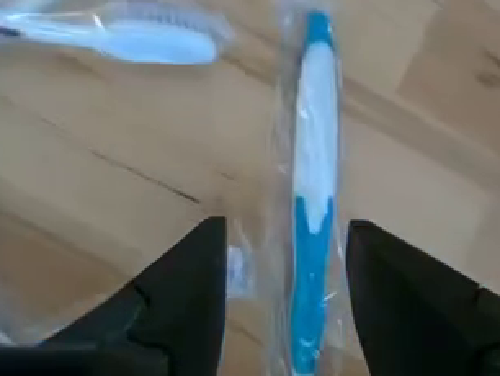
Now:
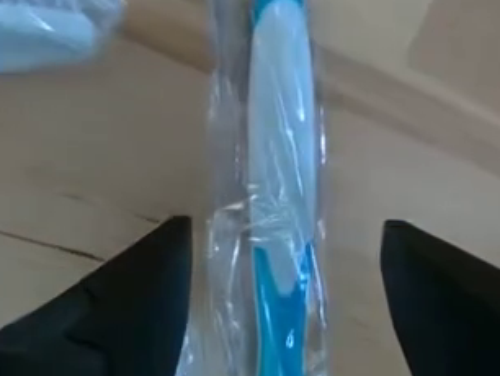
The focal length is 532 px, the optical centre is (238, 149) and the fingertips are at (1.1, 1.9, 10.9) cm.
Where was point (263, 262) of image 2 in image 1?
[299, 206]
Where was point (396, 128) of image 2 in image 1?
[390, 136]
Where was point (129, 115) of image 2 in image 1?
[225, 105]
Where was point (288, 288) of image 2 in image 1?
[316, 228]
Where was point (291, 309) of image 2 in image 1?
[318, 245]
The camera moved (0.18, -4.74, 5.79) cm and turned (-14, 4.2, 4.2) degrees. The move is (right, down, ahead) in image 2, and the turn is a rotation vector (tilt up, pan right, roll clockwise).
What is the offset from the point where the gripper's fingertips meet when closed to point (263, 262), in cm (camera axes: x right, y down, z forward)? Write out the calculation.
Match in image 1: (299, 206)
Lens distortion: small
Without the rotation = (299, 206) rotated by (14, -4.2, -4.2) degrees = (259, 72)
Parallax in y = 72 - 262 = -190 px
Pixels from centre = 72 - 149 = -77 px
Depth = (focal length * move down - pixels from centre * move ahead) / parallax = (532 * (-4.74) - (-77) * 5.79) / (-190) = (-2521.68 - (-445.83)) / (-190) = -2075.85 / (-190) = 10.9 cm
Right of the camera = (x - centre x) * depth / focal length = (263 - 238) * 10.9 / 532 = 0.5 cm
Down from the camera = (y - centre y) * depth / focal length = (262 - 149) * 10.9 / 532 = 2.3 cm
From the fingertips = (right, down, depth) - fingertips = (0.5, 2.3, 10.9) - (1.1, 1.9, 10.9) = (-0.6, 0.4, 0.0) cm
Would the fingertips close on that exact spot? yes
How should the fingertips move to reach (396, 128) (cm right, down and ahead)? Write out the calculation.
Match in image 1: (390, 136)
Lens distortion: small
Without the rotation = (390, 136) rotated by (14, -4.2, -4.2) degrees = (347, -6)
Parallax in y = -6 - 128 = -134 px
Pixels from centre = -6 - 149 = -155 px
Depth = (focal length * move down - pixels from centre * move ahead) / parallax = (532 * (-4.74) - (-155) * 5.79) / (-134) = (-2521.68 - (-897.45)) / (-134) = -1624.23 / (-134) = 12.1 cm
Right of the camera = (x - centre x) * depth / focal length = (396 - 238) * 12.1 / 532 = 3.6 cm
Down from the camera = (y - centre y) * depth / focal length = (128 - 149) * 12.1 / 532 = -0.5 cm
From the fingertips = (right, down, depth) - fingertips = (3.6, -0.5, 12.1) - (1.1, 1.9, 10.9) = (2.5, -2.4, 1.2) cm
Would the fingertips close on that exact spot? no
